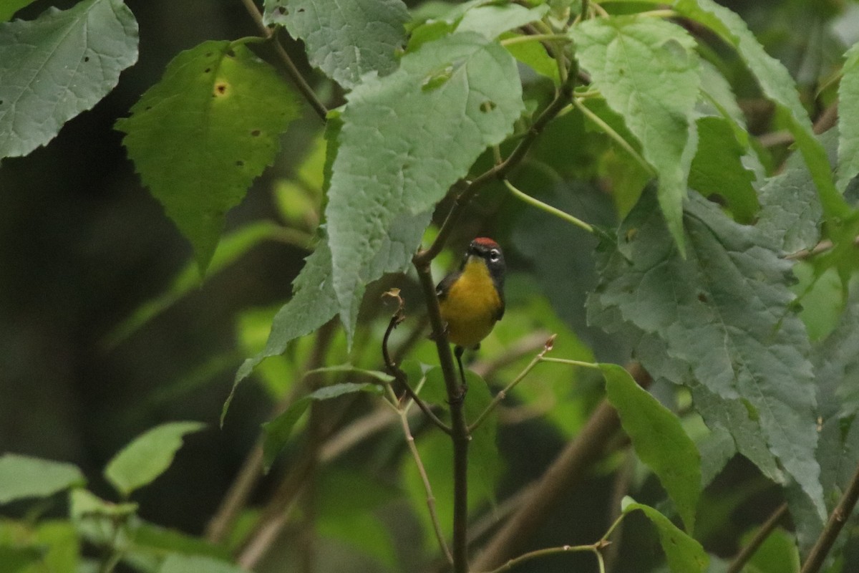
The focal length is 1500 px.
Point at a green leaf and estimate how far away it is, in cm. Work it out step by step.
Location: (722, 323)
Edge pixels: (637, 207), (823, 513)
Size in pixels = sqrt((823 - 637)^2 + (513 - 207)^2) = 358 px
Actual size ≈ 22.0 cm
Depth = focal length * actual size / size in pixels = 1500 * 22.0 / 358 = 92.2 cm
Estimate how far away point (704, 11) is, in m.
0.880
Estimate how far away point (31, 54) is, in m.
0.993
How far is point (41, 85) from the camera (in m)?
0.982
